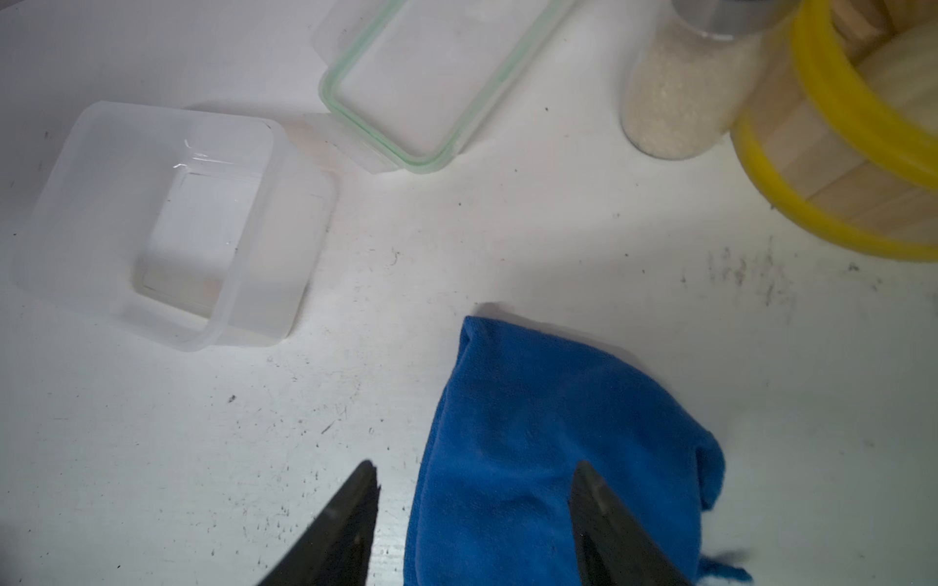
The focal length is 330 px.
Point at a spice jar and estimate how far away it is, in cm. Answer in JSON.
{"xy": [701, 66], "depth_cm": 16.1}
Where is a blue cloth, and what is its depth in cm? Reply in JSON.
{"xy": [545, 404], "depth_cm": 18.2}
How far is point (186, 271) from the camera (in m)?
0.29
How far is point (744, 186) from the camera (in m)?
0.20
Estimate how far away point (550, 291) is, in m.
0.21
